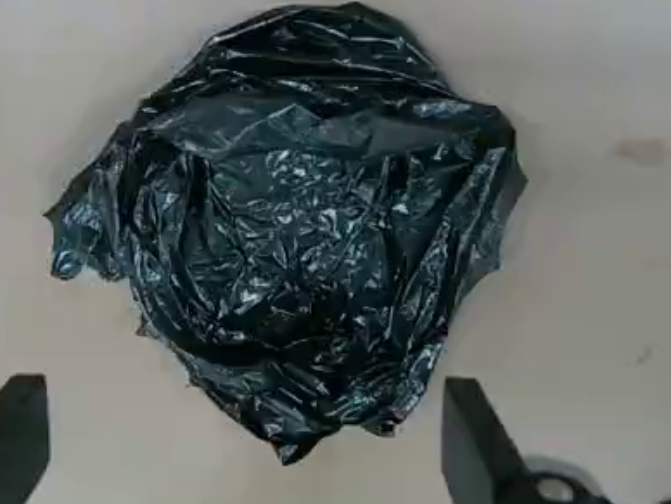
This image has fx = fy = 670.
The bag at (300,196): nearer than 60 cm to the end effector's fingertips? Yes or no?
yes
